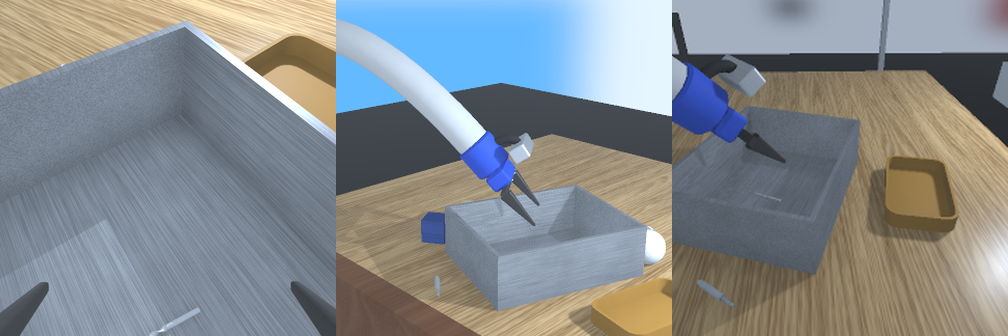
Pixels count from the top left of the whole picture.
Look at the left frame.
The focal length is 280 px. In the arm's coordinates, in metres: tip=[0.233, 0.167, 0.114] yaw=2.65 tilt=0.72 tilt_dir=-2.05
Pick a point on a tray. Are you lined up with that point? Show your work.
Tray: pixel (300, 72)
Where the gripper would land if lowered straight down: (170, 315)
Gap right in the image ≈ 0.136 m
Gap up in the image ≈ 0.223 m
Image right, in the arm's axes = (cos(yaw), sin(yaw)) = (cos(2.65), sin(2.65)) = (-0.882, 0.472)
Image up, in the arm's axes = (-sin(yaw), cos(yaw)) = (-0.472, -0.882)
Move = gap right * image right + gap up * image up = 0.136 * (-0.882, 0.472) + 0.223 * (-0.472, -0.882) = (-0.225, -0.132) m
New position = tip + move = (0.233, 0.167) + (-0.225, -0.132) = (0.008, 0.035) m
Distance to move = sqrt((-0.225)^2 + (-0.132)^2) = 0.261 m
Lined up (within 0.02 m)? 0.261 >= 0.02, so no
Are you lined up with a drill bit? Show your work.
Drill bit: pixel (176, 321)
Where the gripper would land if lowered straight down: (170, 315)
Gap right in the image ≈ 0.003 m
Gap up in the image ≈ -0.004 m
Image right, in the arm's axes = (cos(yaw), sin(yaw)) = (cos(2.65), sin(2.65)) = (-0.882, 0.472)
Image up, in the arm's axes = (-sin(yaw), cos(yaw)) = (-0.472, -0.882)
Move = gap right * image right + gap up * image up = 0.003 * (-0.882, 0.472) + (-0.004) * (-0.472, -0.882) = (-0.001, 0.005) m
New position = tip + move = (0.233, 0.167) + (-0.001, 0.005) = (0.232, 0.172) m
Distance to move = sqrt((-0.001)^2 + 0.005^2) = 0.005 m
Lined up (within 0.02 m)? 0.005 < 0.02, so yes
